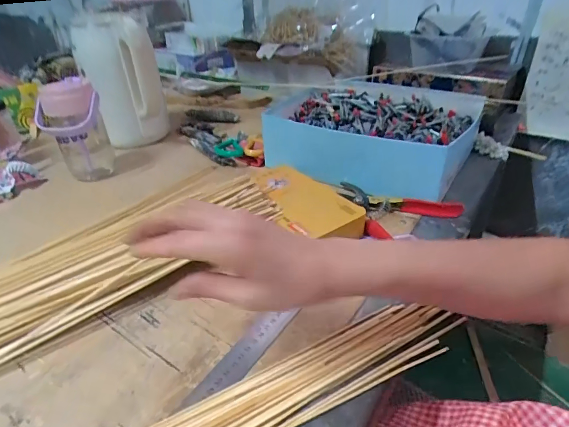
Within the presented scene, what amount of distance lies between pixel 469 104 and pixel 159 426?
0.710 metres

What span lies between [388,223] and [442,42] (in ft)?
1.894

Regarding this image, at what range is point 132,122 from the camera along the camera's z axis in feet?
2.441

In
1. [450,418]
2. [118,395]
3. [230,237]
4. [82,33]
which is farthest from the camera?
[82,33]

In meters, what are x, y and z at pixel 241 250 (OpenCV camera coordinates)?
(-0.028, 0.024, 0.238)

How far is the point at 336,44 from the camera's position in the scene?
1.012 m

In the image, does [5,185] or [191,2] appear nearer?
[5,185]

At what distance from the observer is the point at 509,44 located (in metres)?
0.842

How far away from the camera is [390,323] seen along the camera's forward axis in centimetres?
35.5

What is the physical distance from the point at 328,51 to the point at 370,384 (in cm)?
88.4

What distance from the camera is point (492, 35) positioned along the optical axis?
809 millimetres

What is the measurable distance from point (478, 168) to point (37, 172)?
2.568 feet

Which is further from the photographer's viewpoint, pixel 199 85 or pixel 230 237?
pixel 199 85

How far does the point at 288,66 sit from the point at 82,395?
900 mm

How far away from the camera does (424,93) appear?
74.9cm

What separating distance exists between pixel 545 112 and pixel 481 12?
0.928 ft

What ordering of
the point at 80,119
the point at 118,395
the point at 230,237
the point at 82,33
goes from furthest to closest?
the point at 82,33 → the point at 80,119 → the point at 118,395 → the point at 230,237

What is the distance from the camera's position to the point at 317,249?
263 mm

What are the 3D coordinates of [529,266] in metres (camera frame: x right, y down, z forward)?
(0.207, 0.045, 0.309)

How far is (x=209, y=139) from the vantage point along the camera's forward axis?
2.490 ft

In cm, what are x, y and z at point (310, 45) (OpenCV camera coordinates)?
(6.2, -40.1, 87.5)

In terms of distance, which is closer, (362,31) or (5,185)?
(5,185)

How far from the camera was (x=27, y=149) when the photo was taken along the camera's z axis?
0.797 meters
